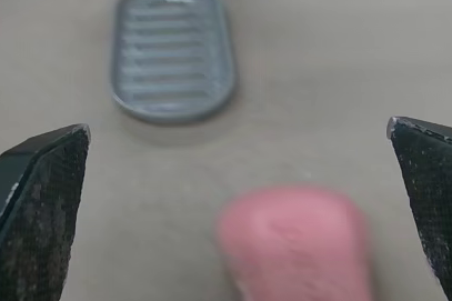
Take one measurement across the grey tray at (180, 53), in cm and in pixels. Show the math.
Real size ~ 5.6 cm
Edges: (112, 53), (231, 53)
Size in pixels = 231 - 112 = 119 px
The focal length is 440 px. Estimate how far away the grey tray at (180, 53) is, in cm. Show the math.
Distance from the camera = focal length * real size / size in pixels = 440 * 5.6 / 119 = 20.7 cm
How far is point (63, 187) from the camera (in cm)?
8.2
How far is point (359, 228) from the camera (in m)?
0.128
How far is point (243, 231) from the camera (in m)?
0.131
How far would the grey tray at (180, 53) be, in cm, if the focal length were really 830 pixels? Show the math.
Distance from the camera = focal length * real size / size in pixels = 830 * 5.6 / 119 = 39.1 cm
